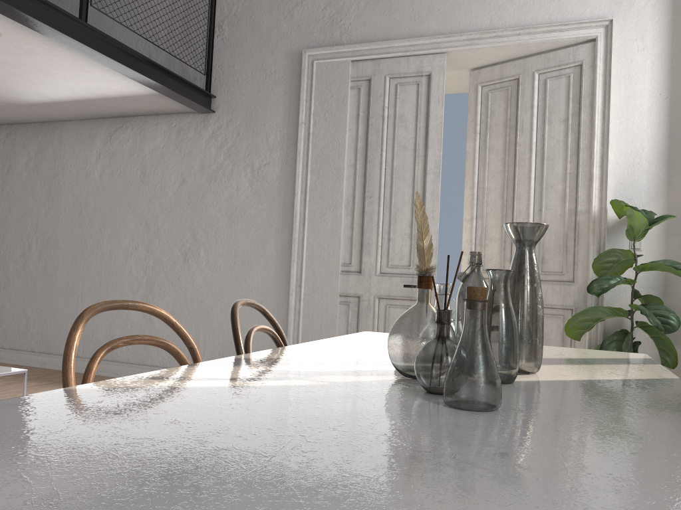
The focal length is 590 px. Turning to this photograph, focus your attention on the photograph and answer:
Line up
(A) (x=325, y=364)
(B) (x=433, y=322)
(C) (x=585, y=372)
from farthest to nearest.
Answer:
1. (C) (x=585, y=372)
2. (A) (x=325, y=364)
3. (B) (x=433, y=322)

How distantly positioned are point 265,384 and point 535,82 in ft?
13.3

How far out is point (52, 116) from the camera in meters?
5.74

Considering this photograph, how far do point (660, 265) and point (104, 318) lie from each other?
468 centimetres

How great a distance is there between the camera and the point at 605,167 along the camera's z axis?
4.09m

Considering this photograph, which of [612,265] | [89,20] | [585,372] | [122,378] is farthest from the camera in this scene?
[89,20]

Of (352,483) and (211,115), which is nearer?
(352,483)

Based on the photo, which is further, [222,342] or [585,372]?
[222,342]

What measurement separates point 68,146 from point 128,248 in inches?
50.7

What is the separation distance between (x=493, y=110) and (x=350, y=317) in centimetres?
203

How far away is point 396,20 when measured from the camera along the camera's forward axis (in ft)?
15.5

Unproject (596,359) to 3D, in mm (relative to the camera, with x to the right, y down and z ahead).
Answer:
(827, 323, 1908)

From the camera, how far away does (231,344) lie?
5.10 metres

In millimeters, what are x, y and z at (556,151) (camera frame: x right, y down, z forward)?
(1599, -804, 4371)

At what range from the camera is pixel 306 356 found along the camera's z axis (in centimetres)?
162

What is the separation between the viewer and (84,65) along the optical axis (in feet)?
14.0

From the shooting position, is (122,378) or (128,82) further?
(128,82)

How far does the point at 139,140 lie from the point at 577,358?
475cm

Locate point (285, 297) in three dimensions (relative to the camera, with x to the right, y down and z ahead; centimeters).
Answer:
(-46, 32, 494)

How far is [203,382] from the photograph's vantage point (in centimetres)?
114

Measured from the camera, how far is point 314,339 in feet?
15.8

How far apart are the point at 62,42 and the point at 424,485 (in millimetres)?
4060

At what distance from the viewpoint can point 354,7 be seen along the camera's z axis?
4.86m
